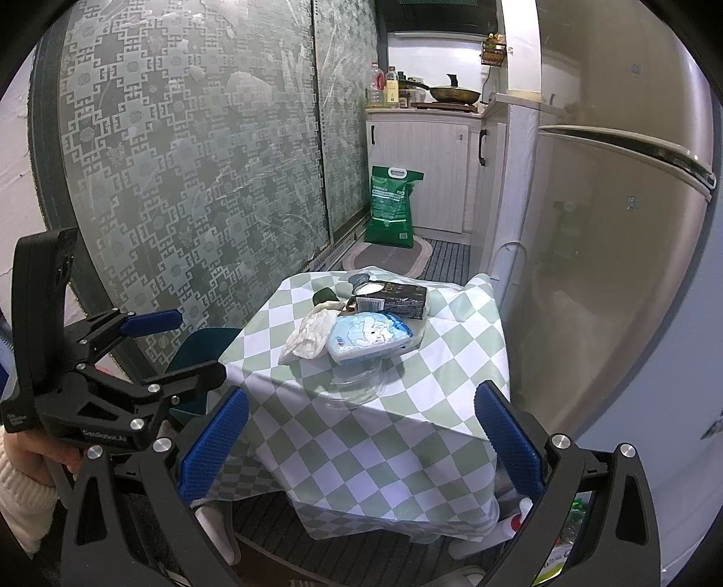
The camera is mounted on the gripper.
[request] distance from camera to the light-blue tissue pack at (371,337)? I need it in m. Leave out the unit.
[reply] 0.237
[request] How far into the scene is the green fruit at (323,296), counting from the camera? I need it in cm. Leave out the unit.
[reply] 31.5
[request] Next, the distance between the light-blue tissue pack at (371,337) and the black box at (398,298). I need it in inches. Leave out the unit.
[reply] 2.3
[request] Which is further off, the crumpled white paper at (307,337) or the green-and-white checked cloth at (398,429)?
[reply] crumpled white paper
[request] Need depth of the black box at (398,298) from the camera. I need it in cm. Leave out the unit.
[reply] 27.4
